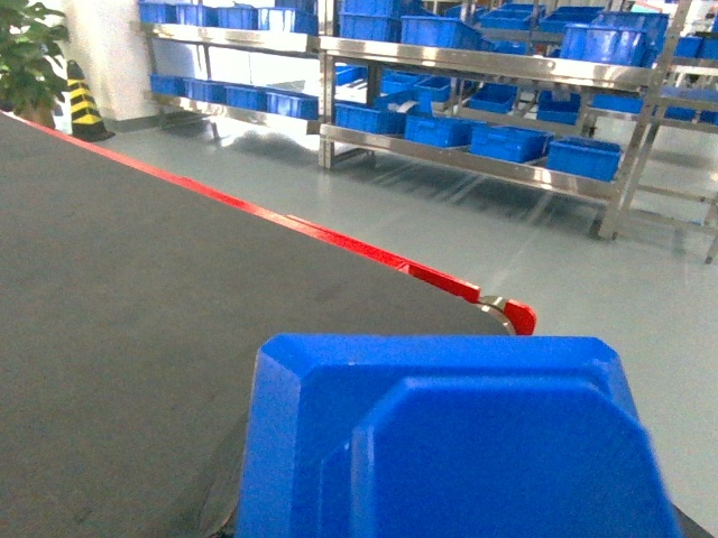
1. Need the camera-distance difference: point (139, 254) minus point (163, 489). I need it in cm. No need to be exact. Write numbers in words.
Twenty-seven centimetres
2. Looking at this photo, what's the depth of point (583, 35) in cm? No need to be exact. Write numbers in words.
Two hundred seventeen centimetres
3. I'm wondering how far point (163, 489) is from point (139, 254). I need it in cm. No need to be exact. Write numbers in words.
Thirty-five centimetres
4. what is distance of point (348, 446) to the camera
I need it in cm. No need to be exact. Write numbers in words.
Six centimetres
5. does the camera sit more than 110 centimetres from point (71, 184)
Nope
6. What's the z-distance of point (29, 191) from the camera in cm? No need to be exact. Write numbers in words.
Seventy-three centimetres
